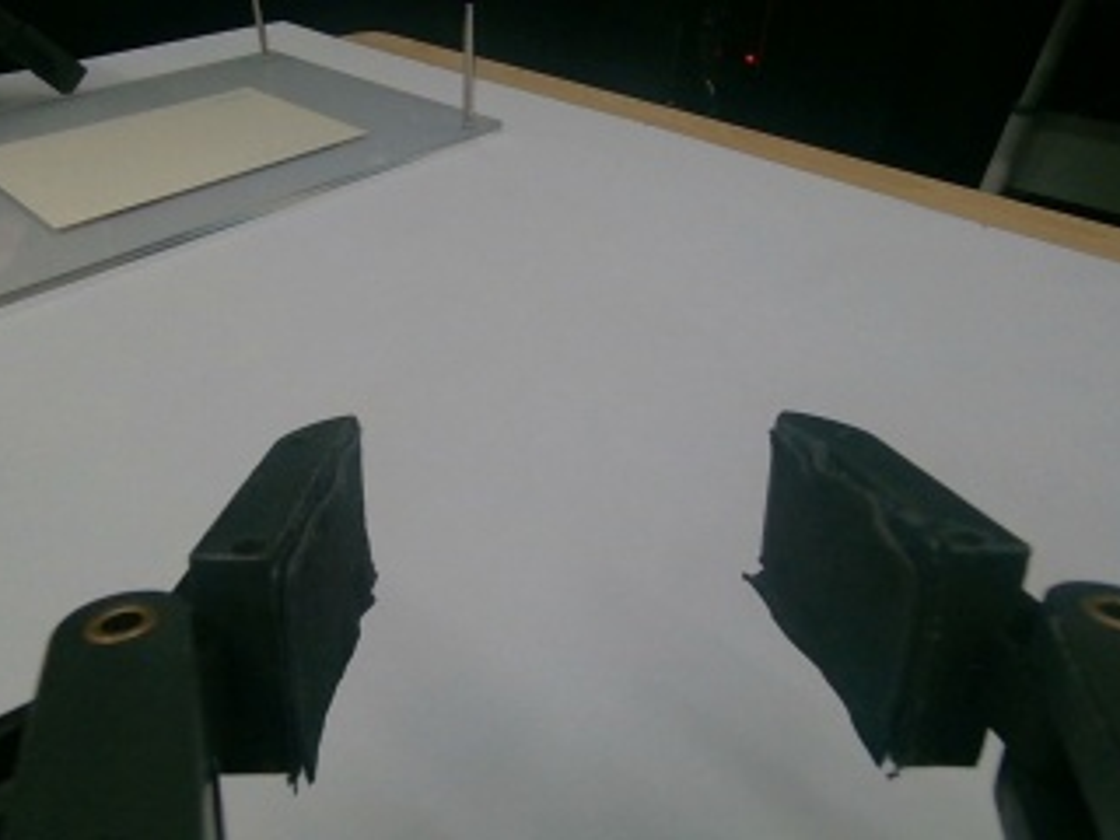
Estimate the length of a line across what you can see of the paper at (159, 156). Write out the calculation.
True size ≈ 18.1 cm
Endpoints: (7, 192), (324, 117)
Size in pixels = sqrt((324 - 7)^2 + (192 - 117)^2) = 326 px
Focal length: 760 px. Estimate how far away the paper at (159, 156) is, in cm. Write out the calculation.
Depth = focal length * true size / size in pixels = 760 * 18.1 / 326 = 42.2 cm
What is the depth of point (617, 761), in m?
0.161
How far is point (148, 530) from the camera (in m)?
0.211
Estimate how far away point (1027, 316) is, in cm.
30.5
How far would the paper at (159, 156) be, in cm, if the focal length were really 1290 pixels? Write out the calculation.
Depth = focal length * true size / size in pixels = 1290 * 18.1 / 326 = 71.6 cm
